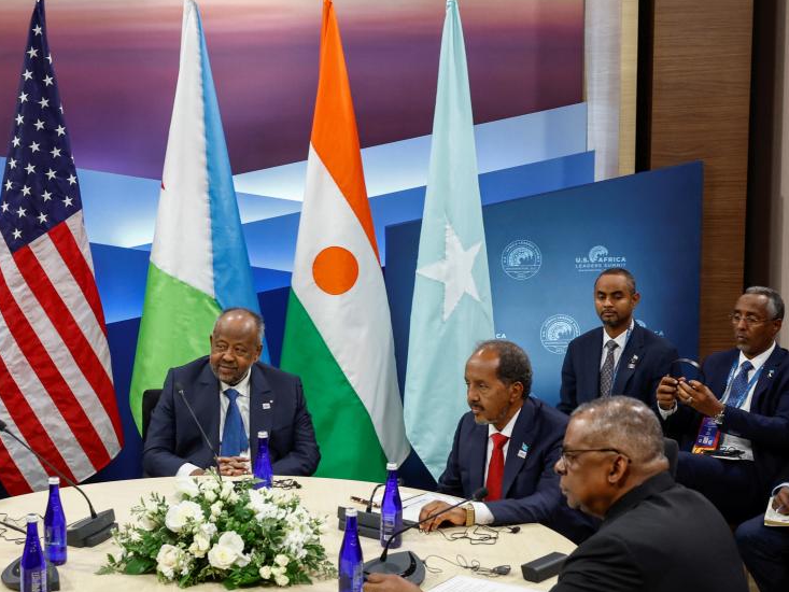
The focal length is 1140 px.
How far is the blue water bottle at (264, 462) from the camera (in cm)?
414.5
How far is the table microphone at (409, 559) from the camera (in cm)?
322.3
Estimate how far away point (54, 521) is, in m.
3.354
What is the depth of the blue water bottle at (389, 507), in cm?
349.6
